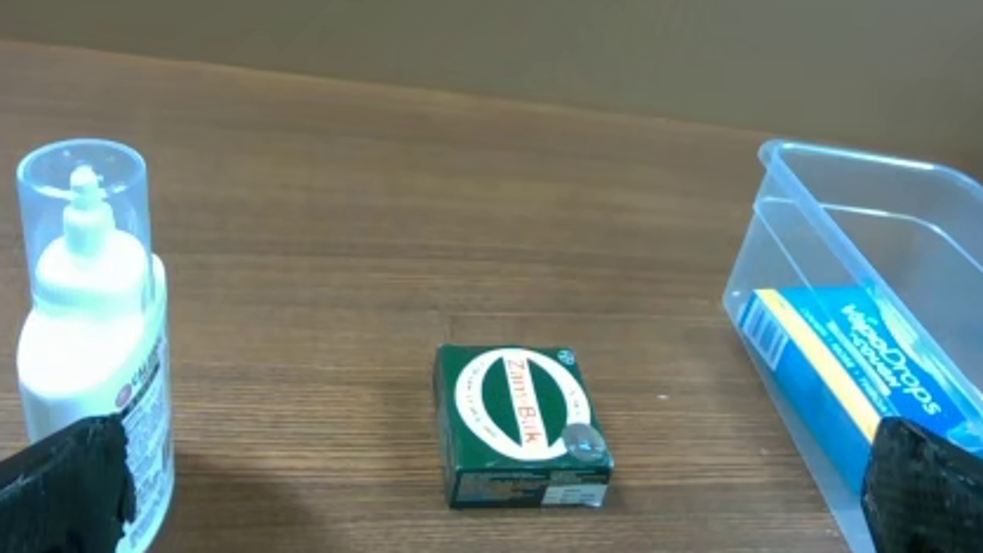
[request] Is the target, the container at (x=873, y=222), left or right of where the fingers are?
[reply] right
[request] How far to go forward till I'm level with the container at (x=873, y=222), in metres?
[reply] 0.303m
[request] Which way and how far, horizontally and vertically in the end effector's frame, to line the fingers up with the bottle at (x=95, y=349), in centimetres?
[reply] left 10.5cm / down 5.2cm
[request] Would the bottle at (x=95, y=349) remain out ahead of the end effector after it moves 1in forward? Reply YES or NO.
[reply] YES
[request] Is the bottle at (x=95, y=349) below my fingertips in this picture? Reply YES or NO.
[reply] NO
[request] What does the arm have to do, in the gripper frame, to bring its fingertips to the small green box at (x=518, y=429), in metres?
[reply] right 0.005m / down 0.142m / forward 0.152m
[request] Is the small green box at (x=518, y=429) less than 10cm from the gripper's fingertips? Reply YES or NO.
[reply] NO
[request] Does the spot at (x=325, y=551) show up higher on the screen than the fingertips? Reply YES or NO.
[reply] NO
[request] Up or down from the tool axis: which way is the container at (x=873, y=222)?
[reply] down
